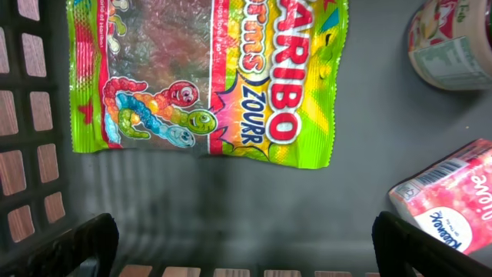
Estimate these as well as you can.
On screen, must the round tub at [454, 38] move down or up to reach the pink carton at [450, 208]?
Down
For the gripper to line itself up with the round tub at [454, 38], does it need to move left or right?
Right
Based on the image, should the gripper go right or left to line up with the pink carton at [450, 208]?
Right
